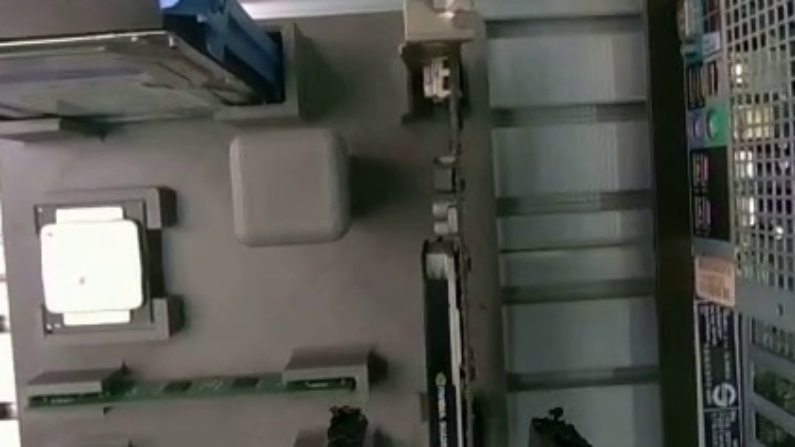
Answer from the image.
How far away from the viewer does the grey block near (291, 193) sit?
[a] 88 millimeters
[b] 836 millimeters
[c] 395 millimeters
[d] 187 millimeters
[d] 187 millimeters
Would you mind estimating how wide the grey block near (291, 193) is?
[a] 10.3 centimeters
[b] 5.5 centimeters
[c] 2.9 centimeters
[c] 2.9 centimeters
